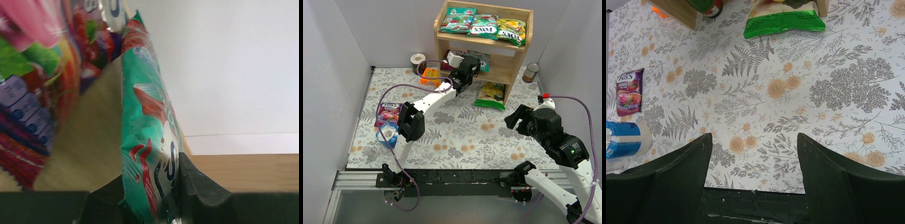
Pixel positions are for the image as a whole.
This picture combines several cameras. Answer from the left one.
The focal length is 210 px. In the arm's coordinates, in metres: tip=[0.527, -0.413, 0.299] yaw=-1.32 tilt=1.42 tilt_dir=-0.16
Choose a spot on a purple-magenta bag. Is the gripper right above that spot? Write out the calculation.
Purple-magenta bag: pixel (27, 113)
Spot straight below the gripper: (103, 159)
Error right in the image ≈ -0.080 m
Error up in the image ≈ 0.009 m
Image right, in the arm's axes = (cos(yaw), sin(yaw)) = (cos(-1.32), sin(-1.32)) = (0.248, -0.969)
Image up, in the arm's axes = (-sin(yaw), cos(yaw)) = (0.969, 0.248)
Move = error right · image right + error up · image up = -0.080 · (0.248, -0.969) + 0.009 · (0.969, 0.248) = (-0.011, 0.080) m
Goal = tip + move = (0.527, -0.413) + (-0.011, 0.080) = (0.516, -0.333) m
Distance to move = √((-0.011)² + 0.080²) = 0.081 m
Lined up (within 0.02 m)? 0.081 ≥ 0.02, so no
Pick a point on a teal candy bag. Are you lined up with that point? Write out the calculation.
Teal candy bag: pixel (147, 134)
Spot straight below the gripper: (103, 159)
Error right in the image ≈ -0.061 m (measured in the arm's xy plane; from this camera angle, the point appears right of the landing spot)
Error up in the image ≈ 0.000 m
Image right, in the arm's axes = (cos(yaw), sin(yaw)) = (cos(-1.32), sin(-1.32)) = (0.248, -0.969)
Image up, in the arm's axes = (-sin(yaw), cos(yaw)) = (0.969, 0.248)
Move = error right · image right + error up · image up = -0.061 · (0.248, -0.969) + 0.000 · (0.969, 0.248) = (-0.015, 0.059) m
Goal = tip + move = (0.527, -0.413) + (-0.015, 0.059) = (0.512, -0.354) m
Distance to move = √((-0.015)² + 0.059²) = 0.061 m
Lined up (within 0.02 m)? 0.061 ≥ 0.02, so no
